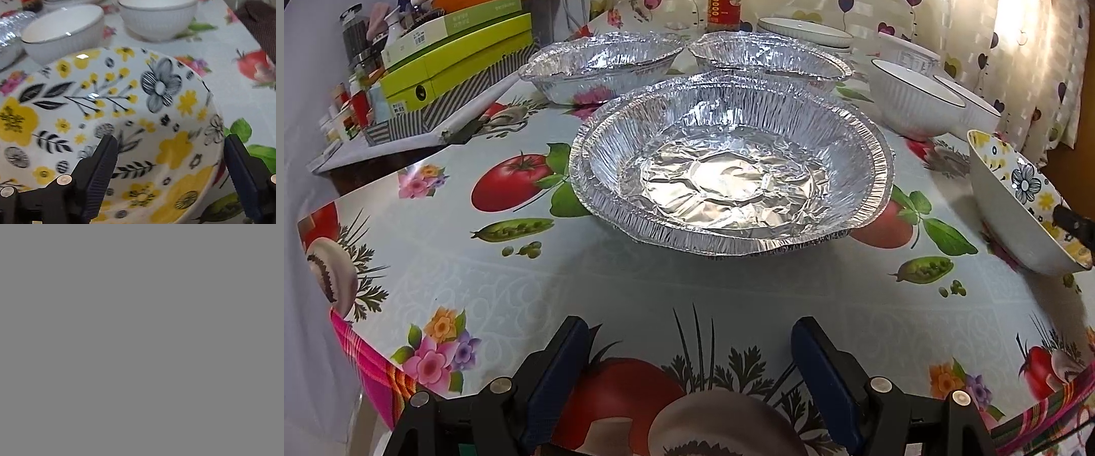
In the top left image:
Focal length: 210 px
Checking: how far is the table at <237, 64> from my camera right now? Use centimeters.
24.0 cm

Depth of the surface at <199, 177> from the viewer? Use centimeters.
10.8 cm

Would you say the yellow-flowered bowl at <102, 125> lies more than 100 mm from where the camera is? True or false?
True

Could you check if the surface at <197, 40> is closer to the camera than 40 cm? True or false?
True

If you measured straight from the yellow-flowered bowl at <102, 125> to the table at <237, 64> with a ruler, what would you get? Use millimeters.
183 mm

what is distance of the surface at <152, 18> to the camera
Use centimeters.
24.2 cm

